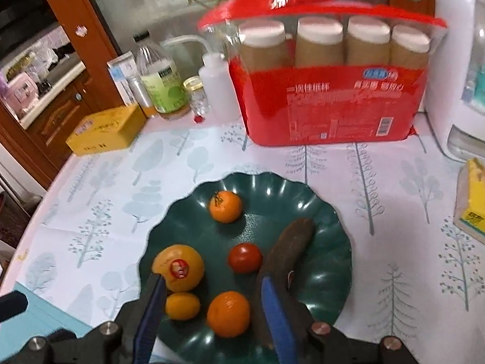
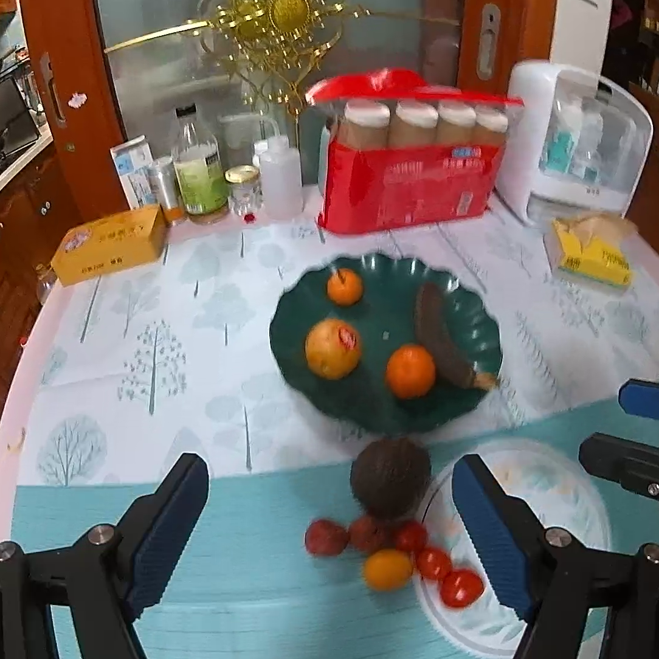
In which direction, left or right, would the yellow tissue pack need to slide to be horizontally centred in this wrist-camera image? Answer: left
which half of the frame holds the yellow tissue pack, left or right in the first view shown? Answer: left
